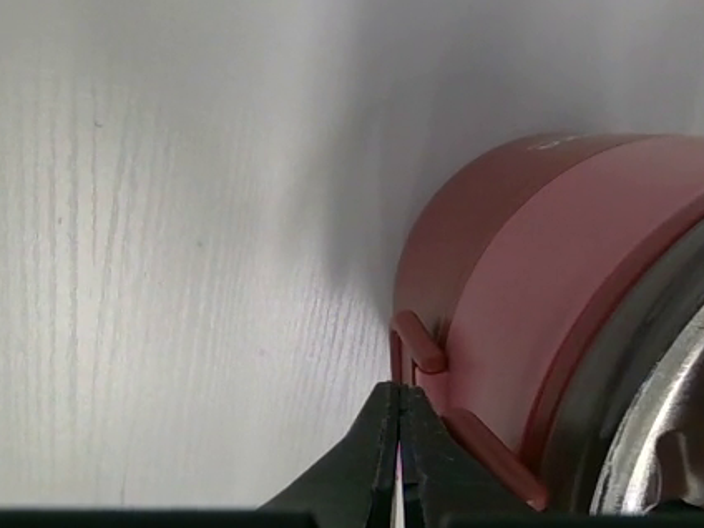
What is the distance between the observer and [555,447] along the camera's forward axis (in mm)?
119

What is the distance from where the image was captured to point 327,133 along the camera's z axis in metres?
0.272

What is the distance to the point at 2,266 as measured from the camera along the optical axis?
0.265m

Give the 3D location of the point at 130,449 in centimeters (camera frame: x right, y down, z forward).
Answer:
(-9.8, 8.2, 29.0)

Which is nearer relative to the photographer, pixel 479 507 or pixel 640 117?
pixel 479 507

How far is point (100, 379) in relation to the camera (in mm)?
281

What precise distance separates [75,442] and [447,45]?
0.231 m

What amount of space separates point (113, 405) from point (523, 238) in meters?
0.196

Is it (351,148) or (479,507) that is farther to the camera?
(351,148)

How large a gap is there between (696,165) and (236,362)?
20.5 centimetres

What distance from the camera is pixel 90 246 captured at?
0.880 ft

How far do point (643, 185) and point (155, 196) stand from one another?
18.9 cm

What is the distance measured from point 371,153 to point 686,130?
15.1 centimetres

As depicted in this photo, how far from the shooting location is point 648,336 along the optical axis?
11.2 cm

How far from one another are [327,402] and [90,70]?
0.166 m

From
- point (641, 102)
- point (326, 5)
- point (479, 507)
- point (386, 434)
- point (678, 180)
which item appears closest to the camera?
point (479, 507)

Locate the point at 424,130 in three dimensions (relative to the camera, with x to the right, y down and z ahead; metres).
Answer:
(0.031, -0.056, 0.278)

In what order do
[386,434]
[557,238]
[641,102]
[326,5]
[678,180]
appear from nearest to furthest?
[386,434]
[678,180]
[557,238]
[326,5]
[641,102]

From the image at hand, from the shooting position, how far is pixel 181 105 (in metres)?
0.262

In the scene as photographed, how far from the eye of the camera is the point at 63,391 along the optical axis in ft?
0.917

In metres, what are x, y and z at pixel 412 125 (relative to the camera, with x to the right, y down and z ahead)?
(0.026, -0.058, 0.276)

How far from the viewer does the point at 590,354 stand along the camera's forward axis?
120 mm
